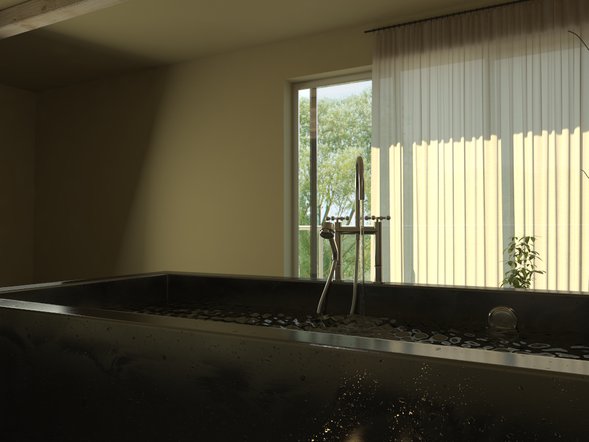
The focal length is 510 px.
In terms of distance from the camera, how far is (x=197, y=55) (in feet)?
16.5

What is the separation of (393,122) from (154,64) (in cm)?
268

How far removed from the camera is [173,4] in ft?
12.8

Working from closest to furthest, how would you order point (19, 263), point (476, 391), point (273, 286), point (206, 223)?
point (476, 391) < point (273, 286) < point (206, 223) < point (19, 263)

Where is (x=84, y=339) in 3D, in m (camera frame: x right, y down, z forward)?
(-0.48, 0.29, 1.16)

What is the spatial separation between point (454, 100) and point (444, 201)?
0.77 meters

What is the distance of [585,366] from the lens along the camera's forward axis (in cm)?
73

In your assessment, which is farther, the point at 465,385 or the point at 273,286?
the point at 273,286

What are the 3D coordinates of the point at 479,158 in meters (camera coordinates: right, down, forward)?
(1.37, -0.40, 3.77)

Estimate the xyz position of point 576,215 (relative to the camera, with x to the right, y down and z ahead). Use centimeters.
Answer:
(192, 2, 347)

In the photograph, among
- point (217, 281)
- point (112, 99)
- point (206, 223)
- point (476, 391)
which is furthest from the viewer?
point (112, 99)

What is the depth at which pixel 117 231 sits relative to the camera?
5612 millimetres

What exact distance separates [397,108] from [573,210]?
4.88ft

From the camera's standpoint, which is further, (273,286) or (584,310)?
(273,286)

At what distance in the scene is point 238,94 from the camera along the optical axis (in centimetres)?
488

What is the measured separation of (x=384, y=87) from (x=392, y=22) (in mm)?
536

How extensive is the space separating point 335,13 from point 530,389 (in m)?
3.80

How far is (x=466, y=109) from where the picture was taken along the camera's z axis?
382 cm

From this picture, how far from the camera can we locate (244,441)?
37.2 inches

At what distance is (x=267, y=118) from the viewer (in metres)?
4.71

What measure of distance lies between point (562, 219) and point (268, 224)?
2.39m

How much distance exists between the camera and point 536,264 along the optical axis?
3.56m

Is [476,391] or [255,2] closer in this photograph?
[476,391]
